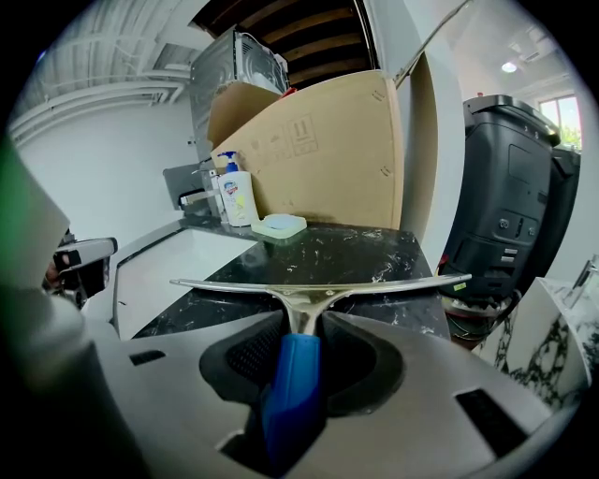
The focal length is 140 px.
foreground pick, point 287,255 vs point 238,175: Point 287,255
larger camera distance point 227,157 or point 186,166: Point 186,166
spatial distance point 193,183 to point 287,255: 244.8 cm
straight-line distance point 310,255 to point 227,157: 32.7 cm
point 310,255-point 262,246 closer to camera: Point 310,255
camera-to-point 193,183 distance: 179.8 cm
